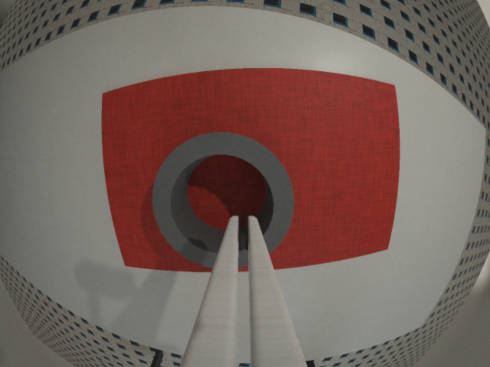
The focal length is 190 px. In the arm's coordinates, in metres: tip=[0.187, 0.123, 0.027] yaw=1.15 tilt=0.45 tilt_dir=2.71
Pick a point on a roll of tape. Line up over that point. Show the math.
Roll of tape: at (187, 223)
Going straight down, the gripper lands at: (242, 187)
Error right in the image ≈ -0.047 m
Error up in the image ≈ -0.027 m
Image right, in the arm's axes = (cos(yaw), sin(yaw)) = (cos(1.15), sin(1.15)) = (0.408, 0.913)
Image up, in the arm's axes = (-sin(yaw), cos(yaw)) = (-0.913, 0.408)
Move = error right × image right + error up × image up = -0.047 × (0.408, 0.913) + (-0.027) × (-0.913, 0.408) = (0.005, -0.054) m
New position = tip + move = (0.187, 0.123) + (0.005, -0.054) = (0.192, 0.069) m
Distance to move = √(0.005² + (-0.054)²) = 0.054 m
Already lined up (within 0.02 m)? 0.054 ≥ 0.02, so no
